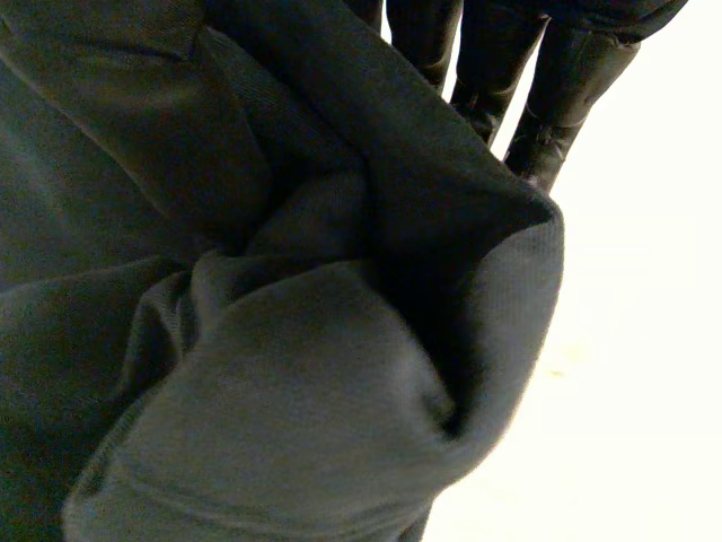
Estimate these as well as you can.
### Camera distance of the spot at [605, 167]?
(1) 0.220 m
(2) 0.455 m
(2)

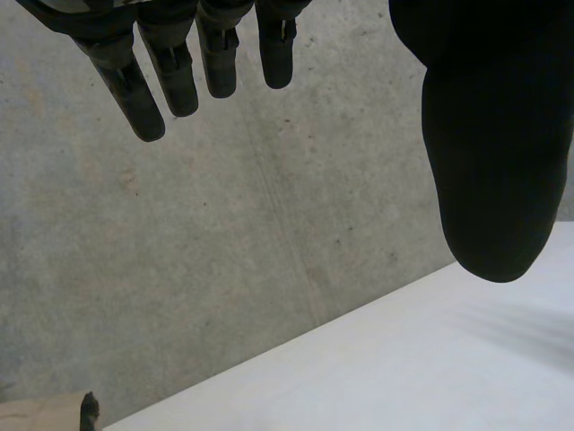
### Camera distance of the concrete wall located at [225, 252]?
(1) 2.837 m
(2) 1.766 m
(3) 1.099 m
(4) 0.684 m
(4)

